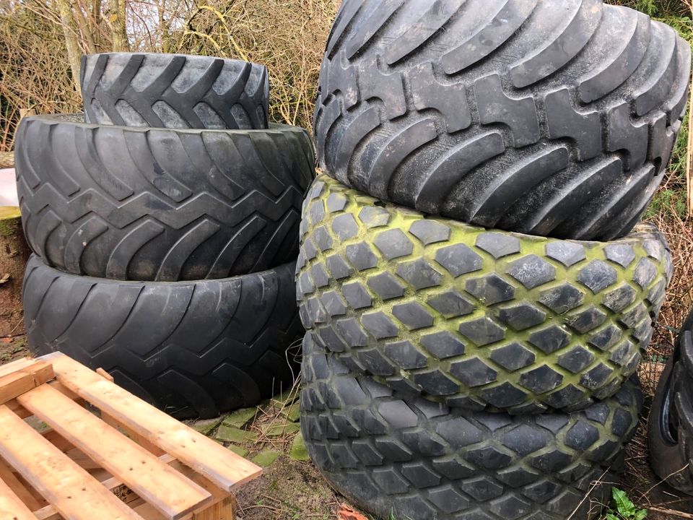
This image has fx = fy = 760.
width across the pallet plank near <154, 424>: 0.11m.
the pallet plank near <154, 424> depth estimate: 2.90m.
